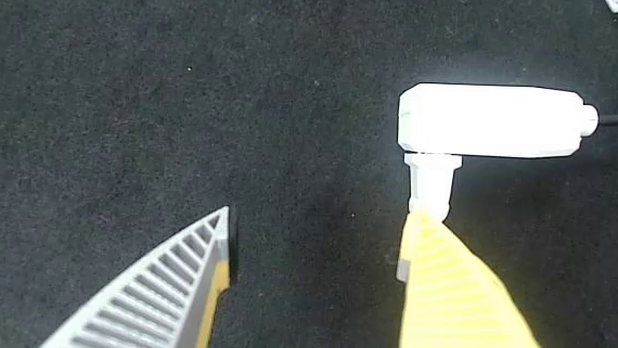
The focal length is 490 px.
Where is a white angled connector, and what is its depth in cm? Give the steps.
Position in the image: (492, 120)
Edge pixels: (406, 151), (567, 155)
Apparent size = sqrt((567 - 406)^2 + (155 - 151)^2) = 161 px
True size ≈ 4.7 cm
Depth = focal length * true size / apparent size = 490 * 4.7 / 161 = 14.3 cm
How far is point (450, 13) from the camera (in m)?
0.178
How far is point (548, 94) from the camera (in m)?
0.145
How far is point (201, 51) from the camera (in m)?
0.176
